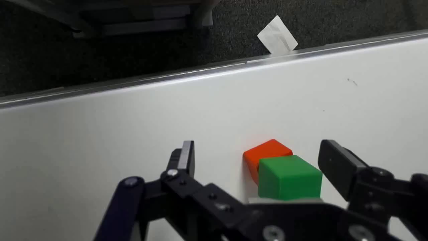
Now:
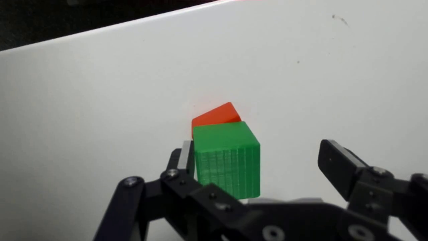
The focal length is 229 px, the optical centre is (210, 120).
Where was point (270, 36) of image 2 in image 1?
[306, 91]
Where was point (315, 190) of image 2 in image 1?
hidden
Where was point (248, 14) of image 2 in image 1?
[292, 74]
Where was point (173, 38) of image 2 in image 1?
[237, 89]
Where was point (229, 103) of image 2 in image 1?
[273, 139]
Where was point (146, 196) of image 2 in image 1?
on the gripper
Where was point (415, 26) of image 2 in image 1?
[399, 89]
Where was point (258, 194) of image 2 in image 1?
hidden
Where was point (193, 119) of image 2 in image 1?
[244, 152]
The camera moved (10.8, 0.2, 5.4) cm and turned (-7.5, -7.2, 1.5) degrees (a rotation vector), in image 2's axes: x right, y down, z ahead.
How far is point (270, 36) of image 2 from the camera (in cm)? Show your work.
Match in image 1: (306, 91)
Lens distortion: small
Without the rotation = (306, 91) rotated by (7.5, 7.2, -1.5) degrees = (344, 54)
Shift in x = 344 - 270 = 74 px
Pixels from centre = 344 - 210 = 134 px
Depth = (focal length * move right - pixels from centre * move ahead) / shift = (229 * 10.8 - 134 * 5.4) / 74 = (2473.2 - 723.6) / 74 = 1749.6 / 74 = 23.6 cm
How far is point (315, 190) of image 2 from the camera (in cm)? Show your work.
Match in image 1: hidden, so can't triangulate
Depth ~ 31.2 cm
